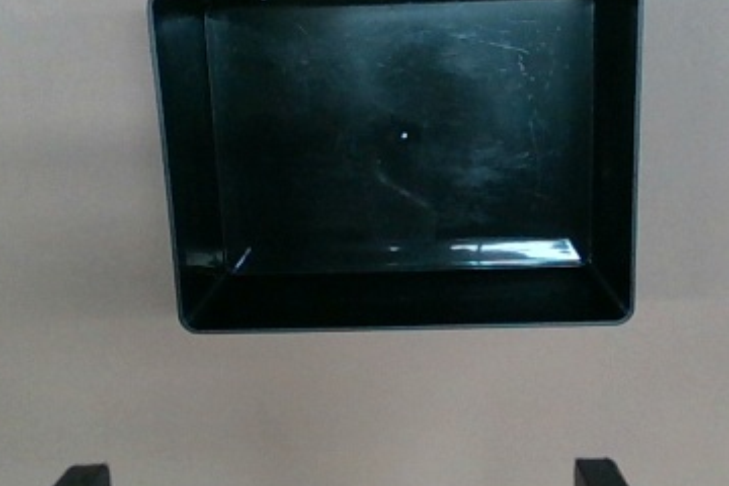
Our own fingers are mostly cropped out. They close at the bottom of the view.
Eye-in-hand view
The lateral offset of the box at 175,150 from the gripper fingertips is 0.139 metres left.
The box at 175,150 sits 0.544 metres from the camera.
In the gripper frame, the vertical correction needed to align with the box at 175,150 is 0.041 metres up.
